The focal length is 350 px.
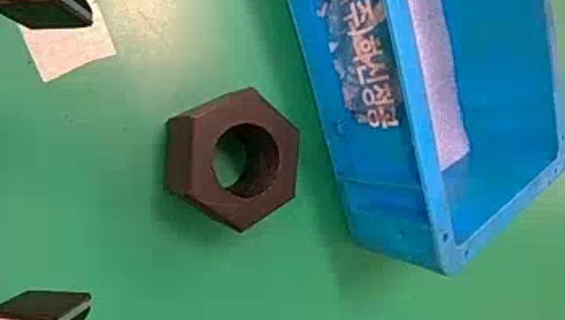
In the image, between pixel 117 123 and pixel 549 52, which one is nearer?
pixel 117 123

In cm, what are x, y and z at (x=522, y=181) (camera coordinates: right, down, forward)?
(23.4, 2.1, 35.1)

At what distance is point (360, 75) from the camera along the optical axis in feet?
0.94

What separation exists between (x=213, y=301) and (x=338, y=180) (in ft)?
0.50

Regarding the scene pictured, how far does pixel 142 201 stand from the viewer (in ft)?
0.80

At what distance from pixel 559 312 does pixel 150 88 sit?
0.77 metres

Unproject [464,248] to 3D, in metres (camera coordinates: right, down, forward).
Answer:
(0.145, 0.070, 0.285)

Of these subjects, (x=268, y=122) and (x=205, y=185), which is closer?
(x=205, y=185)

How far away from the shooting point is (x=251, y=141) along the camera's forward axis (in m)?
0.27

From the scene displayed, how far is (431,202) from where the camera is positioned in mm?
258

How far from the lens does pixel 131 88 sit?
23.8cm

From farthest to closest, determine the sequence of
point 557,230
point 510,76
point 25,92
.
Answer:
point 557,230 > point 510,76 > point 25,92

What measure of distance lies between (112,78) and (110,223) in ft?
0.33

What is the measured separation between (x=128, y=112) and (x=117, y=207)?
67mm

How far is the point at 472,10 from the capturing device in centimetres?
38.6

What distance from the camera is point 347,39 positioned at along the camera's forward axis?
284 mm

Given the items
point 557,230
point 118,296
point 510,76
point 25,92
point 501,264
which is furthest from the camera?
point 557,230

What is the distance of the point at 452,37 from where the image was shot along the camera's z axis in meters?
0.41

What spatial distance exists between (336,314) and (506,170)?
0.23 meters

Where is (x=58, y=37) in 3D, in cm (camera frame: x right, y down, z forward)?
(-14.2, -7.8, 21.2)

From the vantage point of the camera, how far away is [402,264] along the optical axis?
0.41 m

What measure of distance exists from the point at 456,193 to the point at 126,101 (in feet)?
1.05

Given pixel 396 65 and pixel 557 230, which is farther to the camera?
pixel 557 230
